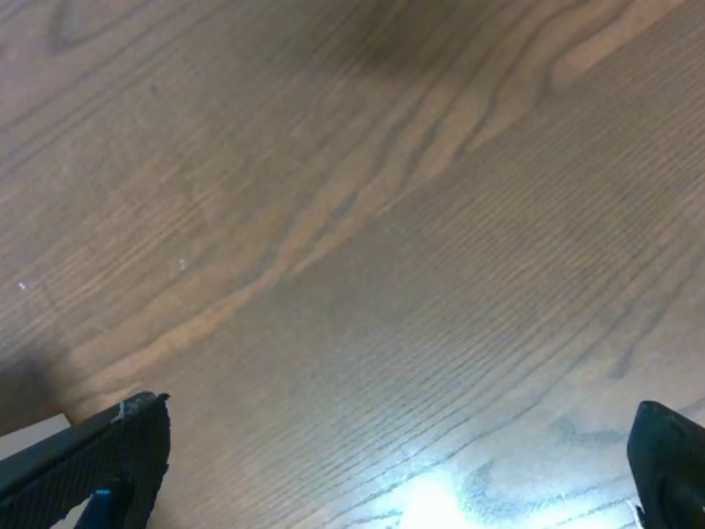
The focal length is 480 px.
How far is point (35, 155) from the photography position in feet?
1.287

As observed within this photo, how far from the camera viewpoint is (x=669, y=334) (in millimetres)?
292

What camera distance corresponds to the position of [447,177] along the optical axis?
0.323 meters

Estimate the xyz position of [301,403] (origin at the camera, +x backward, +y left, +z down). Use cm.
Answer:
(-34.5, 3.5, 9.9)

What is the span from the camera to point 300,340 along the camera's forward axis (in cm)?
34.5

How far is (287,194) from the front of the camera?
348 mm

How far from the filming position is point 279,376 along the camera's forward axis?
34.8cm

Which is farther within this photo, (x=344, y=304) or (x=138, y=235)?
(x=138, y=235)

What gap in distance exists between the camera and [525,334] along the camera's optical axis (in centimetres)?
31.1

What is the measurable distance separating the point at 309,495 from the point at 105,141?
1.003 ft

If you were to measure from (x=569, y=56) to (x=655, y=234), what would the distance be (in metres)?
0.131

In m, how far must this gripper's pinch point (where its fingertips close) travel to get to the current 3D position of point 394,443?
0.253

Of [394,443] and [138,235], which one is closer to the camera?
[394,443]

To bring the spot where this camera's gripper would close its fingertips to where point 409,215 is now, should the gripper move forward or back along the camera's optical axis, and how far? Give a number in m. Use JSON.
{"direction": "forward", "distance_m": 0.234}

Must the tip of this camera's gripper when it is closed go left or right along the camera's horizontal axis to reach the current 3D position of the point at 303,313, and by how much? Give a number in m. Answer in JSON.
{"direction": "left", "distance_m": 0.042}

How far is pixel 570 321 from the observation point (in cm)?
30.5

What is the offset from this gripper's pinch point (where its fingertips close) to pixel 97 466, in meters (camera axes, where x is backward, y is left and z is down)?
(0.020, 0.046, -0.004)

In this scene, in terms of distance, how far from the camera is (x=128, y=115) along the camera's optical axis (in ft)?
1.231

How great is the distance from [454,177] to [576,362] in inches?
5.84

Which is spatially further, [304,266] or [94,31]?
[94,31]

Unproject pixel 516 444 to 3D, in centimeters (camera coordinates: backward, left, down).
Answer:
(-31.2, -11.1, 12.1)

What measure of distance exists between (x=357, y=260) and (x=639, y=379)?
20.4cm

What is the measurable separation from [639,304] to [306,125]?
258 mm

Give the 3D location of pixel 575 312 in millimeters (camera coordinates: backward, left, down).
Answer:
(-304, -148, 32)

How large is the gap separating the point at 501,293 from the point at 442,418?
95 mm
